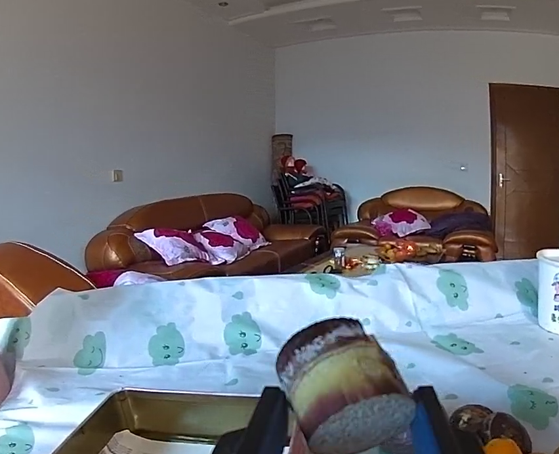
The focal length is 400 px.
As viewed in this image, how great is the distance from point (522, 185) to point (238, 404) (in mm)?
4508

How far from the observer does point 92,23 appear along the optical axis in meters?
2.58

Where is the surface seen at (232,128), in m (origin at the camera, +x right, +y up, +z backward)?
(-0.528, 1.077, -4.276)

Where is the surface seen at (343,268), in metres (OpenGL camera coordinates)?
(0.342, -0.222, -2.124)

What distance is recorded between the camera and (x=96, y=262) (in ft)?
8.31

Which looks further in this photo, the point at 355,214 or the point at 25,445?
the point at 355,214

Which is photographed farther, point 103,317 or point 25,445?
point 103,317

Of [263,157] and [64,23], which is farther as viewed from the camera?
[263,157]

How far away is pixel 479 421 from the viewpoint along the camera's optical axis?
22.8 centimetres

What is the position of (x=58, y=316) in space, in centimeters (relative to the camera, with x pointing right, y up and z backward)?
(-28.7, -9.9, -44.9)

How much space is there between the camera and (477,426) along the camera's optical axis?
0.23 meters

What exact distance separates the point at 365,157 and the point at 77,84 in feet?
10.56

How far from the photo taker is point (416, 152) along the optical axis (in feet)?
14.15

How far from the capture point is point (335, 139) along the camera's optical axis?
4.74 meters

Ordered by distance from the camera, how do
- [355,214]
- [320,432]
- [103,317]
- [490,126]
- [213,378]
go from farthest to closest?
1. [355,214]
2. [490,126]
3. [103,317]
4. [213,378]
5. [320,432]

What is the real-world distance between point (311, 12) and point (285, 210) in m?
2.24

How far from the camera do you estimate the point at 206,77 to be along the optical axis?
151.55 inches

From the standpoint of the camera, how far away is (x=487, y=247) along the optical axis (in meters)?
3.17

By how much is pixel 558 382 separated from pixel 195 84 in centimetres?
392.6

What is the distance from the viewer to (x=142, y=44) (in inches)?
120.94

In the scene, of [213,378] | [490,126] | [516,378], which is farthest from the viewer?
[490,126]

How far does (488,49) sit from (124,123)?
383.3cm

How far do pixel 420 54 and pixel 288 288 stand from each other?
455.2 cm
